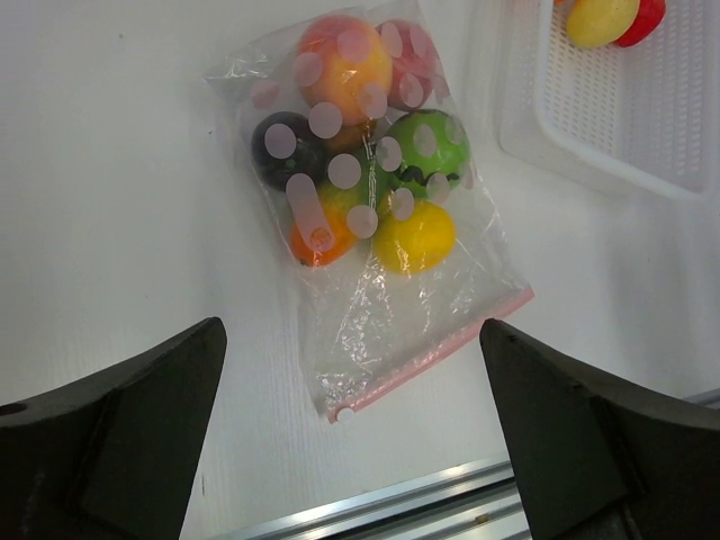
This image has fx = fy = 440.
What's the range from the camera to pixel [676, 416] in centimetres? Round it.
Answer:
7
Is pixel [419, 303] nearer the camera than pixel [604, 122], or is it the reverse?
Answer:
pixel [419, 303]
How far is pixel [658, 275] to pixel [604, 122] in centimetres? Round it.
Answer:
22
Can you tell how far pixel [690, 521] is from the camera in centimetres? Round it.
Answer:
6
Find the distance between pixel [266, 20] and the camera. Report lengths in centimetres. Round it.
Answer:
42
